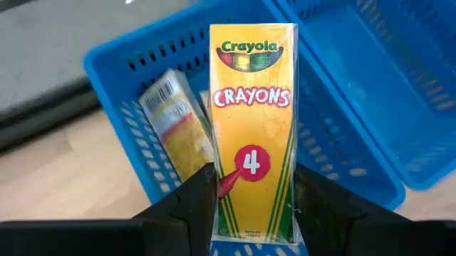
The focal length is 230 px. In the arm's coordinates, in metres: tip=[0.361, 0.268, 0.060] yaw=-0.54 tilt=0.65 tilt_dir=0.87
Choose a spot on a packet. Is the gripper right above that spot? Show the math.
Packet: pixel (178, 124)
Going straight down, the gripper lands at: (251, 170)
Gap right in the image ~ -0.040 m
Gap up in the image ~ 0.034 m
Image right, in the arm's axes = (cos(yaw), sin(yaw)) = (cos(-0.54), sin(-0.54)) = (0.858, -0.514)
Image up, in the arm's axes = (-sin(yaw), cos(yaw)) = (0.514, 0.858)
Move = gap right * image right + gap up * image up = -0.040 * (0.858, -0.514) + 0.034 * (0.514, 0.858) = (-0.017, 0.050) m
New position = tip + move = (0.361, 0.268) + (-0.017, 0.050) = (0.344, 0.318) m
Distance to move = sqrt((-0.017)**2 + 0.050**2) = 0.053 m
Lined up (within 0.02 m)? 0.053 >= 0.02, so no
